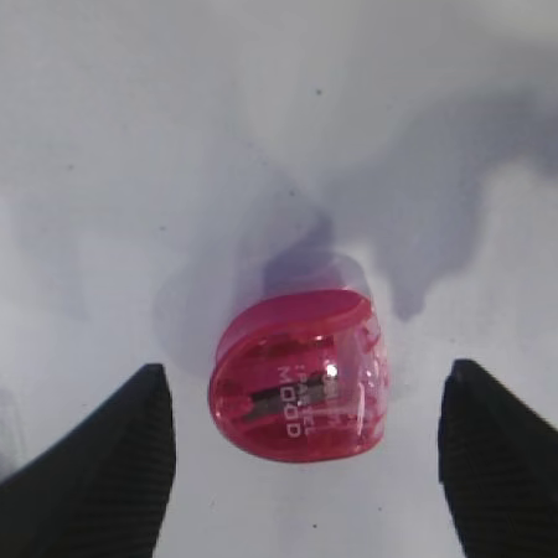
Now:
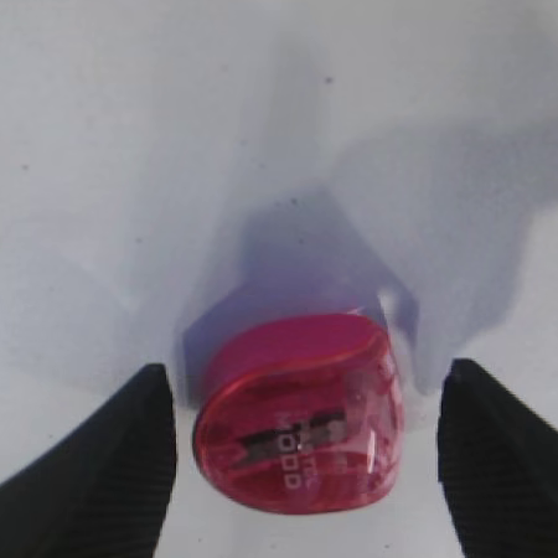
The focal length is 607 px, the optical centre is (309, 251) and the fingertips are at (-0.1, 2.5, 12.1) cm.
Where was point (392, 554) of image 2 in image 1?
[383, 503]
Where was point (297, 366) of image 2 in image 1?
[296, 329]
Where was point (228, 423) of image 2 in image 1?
[238, 380]
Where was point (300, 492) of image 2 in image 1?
[301, 442]
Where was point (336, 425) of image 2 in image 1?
[329, 381]
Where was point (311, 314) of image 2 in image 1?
[308, 291]
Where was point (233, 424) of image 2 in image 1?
[242, 381]
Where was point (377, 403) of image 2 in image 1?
[364, 362]
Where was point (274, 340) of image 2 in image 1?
[276, 308]
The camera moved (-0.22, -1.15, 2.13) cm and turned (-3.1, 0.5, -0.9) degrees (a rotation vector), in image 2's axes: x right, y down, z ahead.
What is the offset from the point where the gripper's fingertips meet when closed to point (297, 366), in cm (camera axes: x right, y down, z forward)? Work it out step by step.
Same point in image 1: (296, 329)
Lens distortion: small
With the camera's turn undone = (296, 329) rotated by (3.1, -0.5, 0.9) degrees = (290, 296)
Parallax in y = 296 - 366 = -70 px
Pixels from centre = 296 - 251 = 45 px
Depth = (focal length · move down - pixels from centre · move ahead) / parallax = (607 · (-1.15) - 45 · 2.13) / (-70) = (-698.05 - 95.85) / (-70) = -793.9 / (-70) = 11.3 cm
Right of the camera = (x - centre x) · depth / focal length = (297 - 309) · 11.3 / 607 = -0.2 cm
Down from the camera = (y - centre y) · depth / focal length = (366 - 251) · 11.3 / 607 = 2.1 cm
Offset = (right, down, depth) - fingertips = (-0.2, 2.1, 11.3) - (-0.1, 2.5, 12.1) = (-0.1, -0.4, -0.8) cm
Between the fingers? yes
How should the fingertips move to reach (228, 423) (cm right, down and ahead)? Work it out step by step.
Same point in image 1: (238, 380)
Lens distortion: small
With the camera's turn undone = (238, 380) rotated by (3.1, -0.5, 0.9) degrees = (232, 345)
Parallax in y = 345 - 423 = -78 px
Pixels from centre = 345 - 251 = 94 px
Depth = (focal length · move down - pixels from centre · move ahead) / parallax = (607 · (-1.15) - 94 · 2.13) / (-78) = (-698.05 - 200.22) / (-78) = -898.27 / (-78) = 11.5 cm
Right of the camera = (x - centre x) · depth / focal length = (228 - 309) · 11.5 / 607 = -1.5 cm
Down from the camera = (y - centre y) · depth / focal length = (423 - 251) · 11.5 / 607 = 3.3 cm
Offset = (right, down, depth) - fingertips = (-1.5, 3.3, 11.5) - (-0.1, 2.5, 12.1) = (-1.4, 0.8, -0.6) cm
Between the fingers? yes
